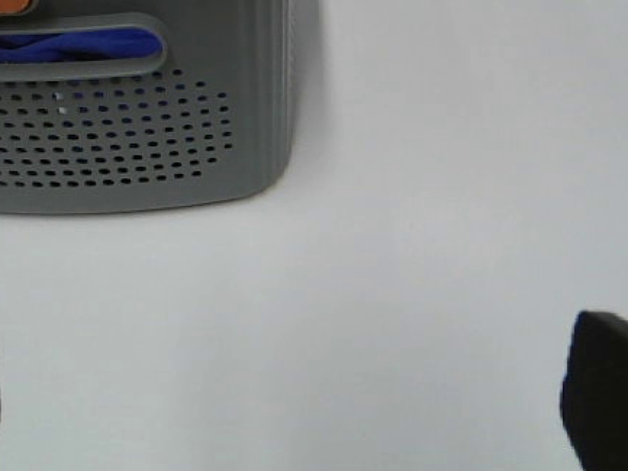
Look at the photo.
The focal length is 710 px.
What's the 3D distance the point at <79, 281> to the grey perforated basket at <96, 123>? Measure in cm.
Answer:
About 10.0 cm, straight-line.
Work out how far the grey perforated basket at <96, 123> is from the camera's viewpoint. Measure in cm.
Answer:
Its depth is about 37.0 cm.
how far away is the point at <174, 348> from the point at <61, 264>
Measure in cm.
Answer:
I get 9.1 cm.
